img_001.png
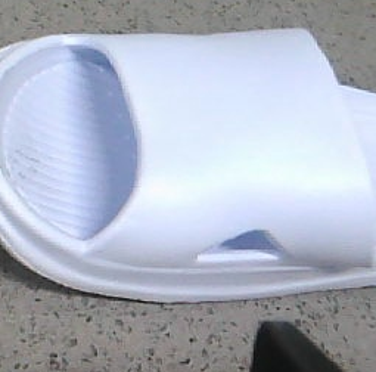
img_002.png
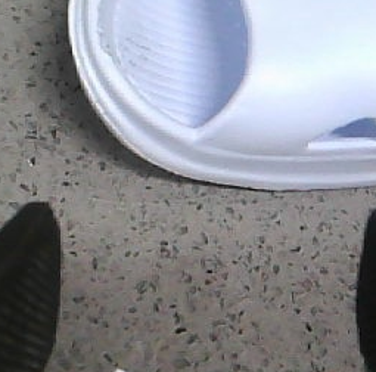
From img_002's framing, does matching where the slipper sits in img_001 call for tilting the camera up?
yes

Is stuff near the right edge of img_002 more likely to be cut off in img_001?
no

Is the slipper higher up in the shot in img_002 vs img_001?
yes

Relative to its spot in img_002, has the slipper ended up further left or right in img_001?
left

